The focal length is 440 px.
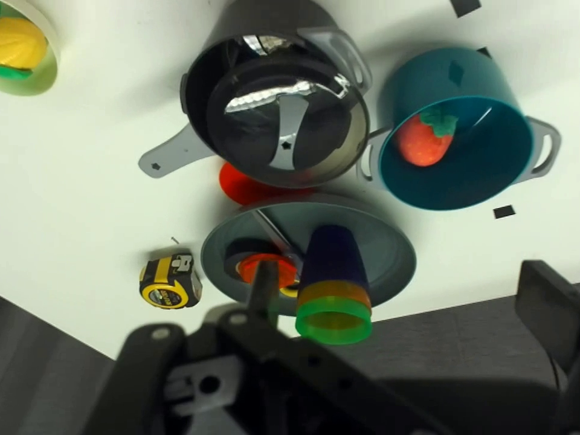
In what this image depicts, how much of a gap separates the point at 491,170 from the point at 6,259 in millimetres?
613

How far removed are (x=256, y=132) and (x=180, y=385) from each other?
0.226 metres

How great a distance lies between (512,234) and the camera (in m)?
0.514

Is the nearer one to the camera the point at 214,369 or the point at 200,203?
the point at 214,369

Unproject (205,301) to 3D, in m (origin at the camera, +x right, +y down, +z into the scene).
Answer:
(-0.125, 0.125, 0.664)

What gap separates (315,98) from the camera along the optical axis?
0.286m

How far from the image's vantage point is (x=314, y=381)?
0.086 metres

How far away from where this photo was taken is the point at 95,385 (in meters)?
1.554

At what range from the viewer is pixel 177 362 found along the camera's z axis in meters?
0.104

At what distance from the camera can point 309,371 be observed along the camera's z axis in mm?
89

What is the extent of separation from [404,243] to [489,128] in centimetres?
15.3

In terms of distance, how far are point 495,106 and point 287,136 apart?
0.626ft

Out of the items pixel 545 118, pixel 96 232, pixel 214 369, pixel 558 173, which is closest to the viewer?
pixel 214 369

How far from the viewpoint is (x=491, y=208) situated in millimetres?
482

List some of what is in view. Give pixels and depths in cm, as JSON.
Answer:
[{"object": "grey plate", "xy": [399, 260], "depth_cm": 51.6}, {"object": "blue pot", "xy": [453, 79], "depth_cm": 30.7}, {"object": "cups", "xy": [335, 263], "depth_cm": 45.7}, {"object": "lid", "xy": [289, 124], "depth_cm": 30.0}, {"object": "red toy", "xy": [422, 143], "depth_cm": 35.8}, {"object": "tape measure", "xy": [171, 281], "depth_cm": 55.2}]

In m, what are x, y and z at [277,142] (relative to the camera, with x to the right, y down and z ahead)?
(-0.009, -0.053, 0.313)

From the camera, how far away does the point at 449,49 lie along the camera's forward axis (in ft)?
1.117

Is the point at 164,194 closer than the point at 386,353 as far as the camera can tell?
Yes
